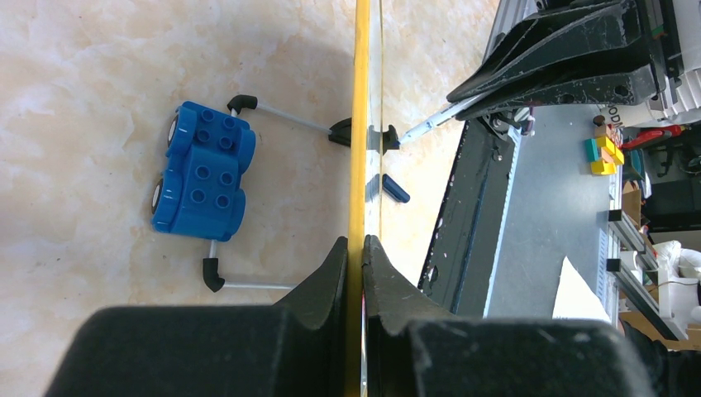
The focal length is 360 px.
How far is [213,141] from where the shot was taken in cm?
25.7

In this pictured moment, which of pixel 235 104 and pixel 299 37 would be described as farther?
pixel 299 37

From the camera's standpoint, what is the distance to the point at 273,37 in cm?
32.6

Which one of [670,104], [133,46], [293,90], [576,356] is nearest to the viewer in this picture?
[576,356]

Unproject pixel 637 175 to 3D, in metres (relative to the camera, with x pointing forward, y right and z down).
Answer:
(3.617, 2.884, -0.233)

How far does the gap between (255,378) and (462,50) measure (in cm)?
57.9

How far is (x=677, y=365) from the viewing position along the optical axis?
0.947m

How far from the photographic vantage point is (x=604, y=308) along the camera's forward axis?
2.372 feet

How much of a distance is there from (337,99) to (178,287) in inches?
8.90

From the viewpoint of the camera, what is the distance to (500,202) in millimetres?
528

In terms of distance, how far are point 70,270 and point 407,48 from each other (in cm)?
40.9

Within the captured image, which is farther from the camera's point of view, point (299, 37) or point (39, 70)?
point (299, 37)

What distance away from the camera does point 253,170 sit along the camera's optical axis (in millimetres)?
296

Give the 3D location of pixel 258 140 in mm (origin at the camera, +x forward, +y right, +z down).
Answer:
(303, -83, -50)

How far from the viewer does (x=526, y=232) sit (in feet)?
1.850

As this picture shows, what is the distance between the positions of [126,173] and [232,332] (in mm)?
247

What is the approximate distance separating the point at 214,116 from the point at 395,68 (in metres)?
0.249

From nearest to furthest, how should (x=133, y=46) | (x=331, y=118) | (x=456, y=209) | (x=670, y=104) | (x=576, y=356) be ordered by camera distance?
(x=576, y=356) → (x=670, y=104) → (x=133, y=46) → (x=331, y=118) → (x=456, y=209)

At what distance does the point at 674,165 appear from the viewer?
381.6 centimetres

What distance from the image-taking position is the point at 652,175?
154.82 inches

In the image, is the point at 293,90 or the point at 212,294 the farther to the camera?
the point at 293,90

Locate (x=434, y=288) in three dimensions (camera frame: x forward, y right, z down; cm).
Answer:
(41.4, 9.0, 10.4)

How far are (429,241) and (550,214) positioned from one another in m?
0.330
